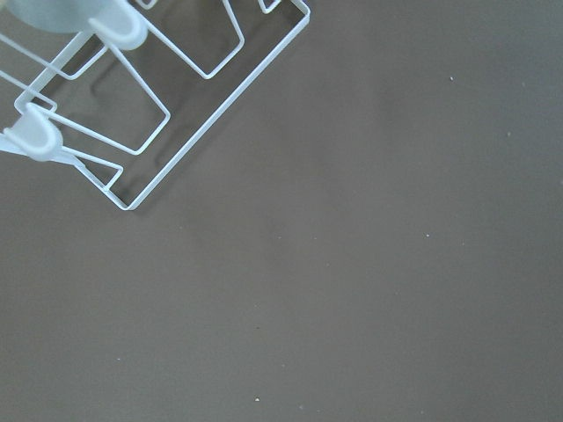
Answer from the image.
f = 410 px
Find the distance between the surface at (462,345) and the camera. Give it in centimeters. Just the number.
34.9

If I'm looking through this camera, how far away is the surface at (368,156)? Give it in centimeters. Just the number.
34.8

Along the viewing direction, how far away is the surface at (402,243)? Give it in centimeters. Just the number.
34.9

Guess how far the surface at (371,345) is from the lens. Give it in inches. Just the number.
13.8

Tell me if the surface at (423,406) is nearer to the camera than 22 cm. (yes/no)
No

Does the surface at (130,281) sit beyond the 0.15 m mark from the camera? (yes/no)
Yes

